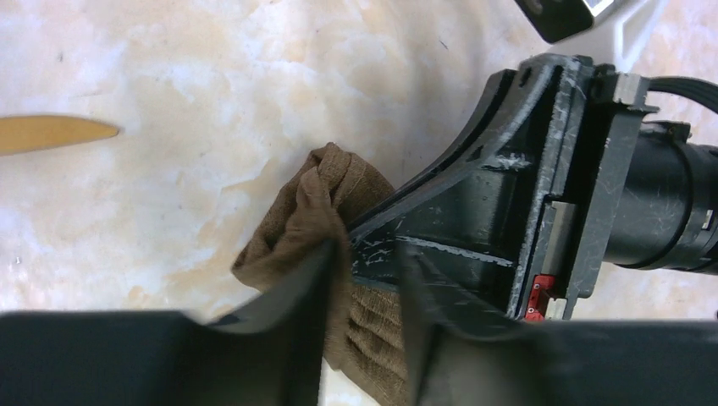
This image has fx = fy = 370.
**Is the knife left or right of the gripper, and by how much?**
left by 128 millimetres

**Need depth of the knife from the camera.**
roughly 138 millimetres

